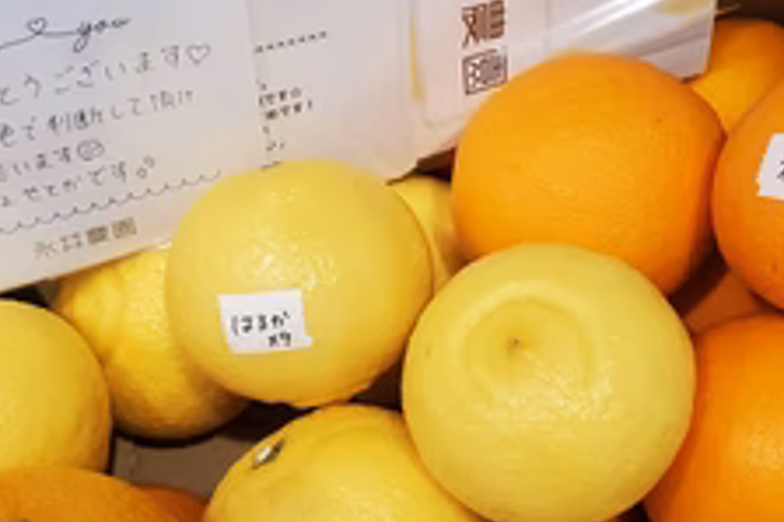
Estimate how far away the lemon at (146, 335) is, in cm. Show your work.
Edge pixels: (102, 264), (192, 439)
Real size ≈ 7.1 cm
Size in pixels = sqrt((192 - 102)^2 + (439 - 264)^2) = 197 px
Focal length ≈ 1050 px
Distance = focal length * real size / size in pixels = 1050 * 7.1 / 197 = 37.8 cm
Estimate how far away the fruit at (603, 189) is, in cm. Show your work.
Edge pixels: (452, 174), (714, 174)
Real size ≈ 8.0 cm
Size in pixels = 714 - 452 = 262 px
Distance = focal length * real size / size in pixels = 1050 * 8.0 / 262 = 32.1 cm
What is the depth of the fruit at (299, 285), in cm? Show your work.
Edge pixels: (166, 285), (433, 285)
Real size ≈ 7.5 cm
Size in pixels = 433 - 166 = 267 px
Distance = focal length * real size / size in pixels = 1050 * 7.5 / 267 = 29.5 cm
